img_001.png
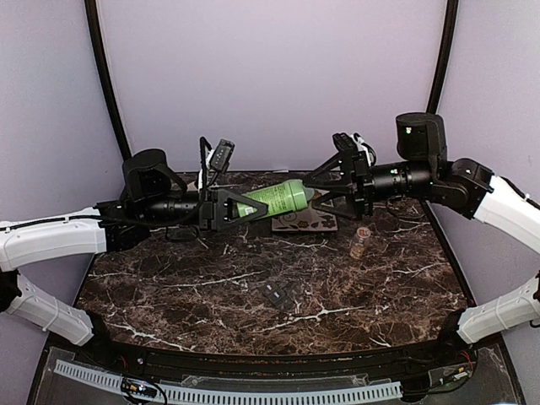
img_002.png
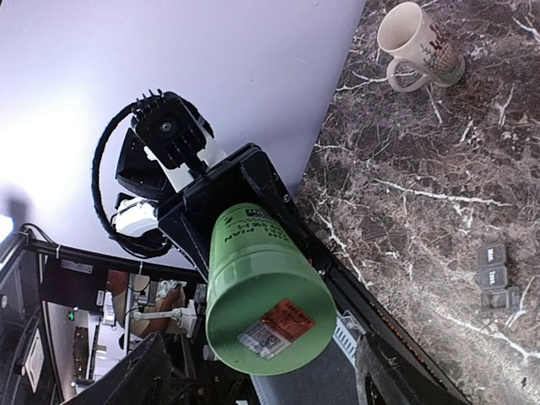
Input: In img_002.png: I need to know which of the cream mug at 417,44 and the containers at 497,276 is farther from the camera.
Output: The cream mug
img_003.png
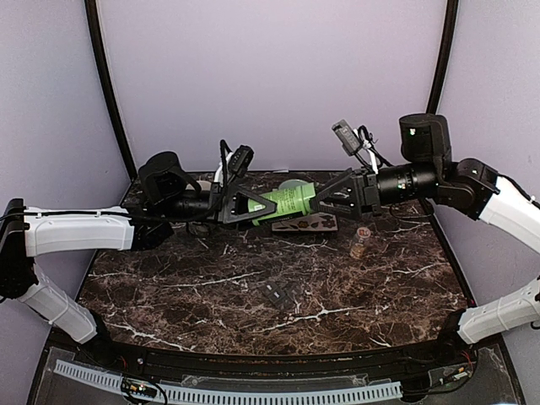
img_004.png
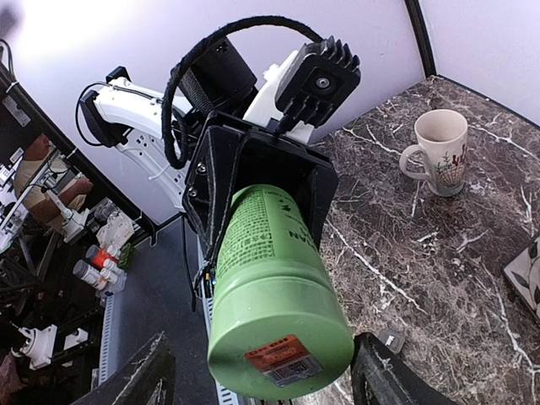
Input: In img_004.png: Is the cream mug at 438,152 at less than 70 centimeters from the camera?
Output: Yes
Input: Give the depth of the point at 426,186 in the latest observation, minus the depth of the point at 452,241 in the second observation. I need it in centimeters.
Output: 14.6 centimeters
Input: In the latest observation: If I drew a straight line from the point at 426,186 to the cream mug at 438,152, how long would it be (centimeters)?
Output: About 12.7 centimeters
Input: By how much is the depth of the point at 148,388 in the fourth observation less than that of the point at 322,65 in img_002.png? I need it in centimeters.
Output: 65.8 centimeters
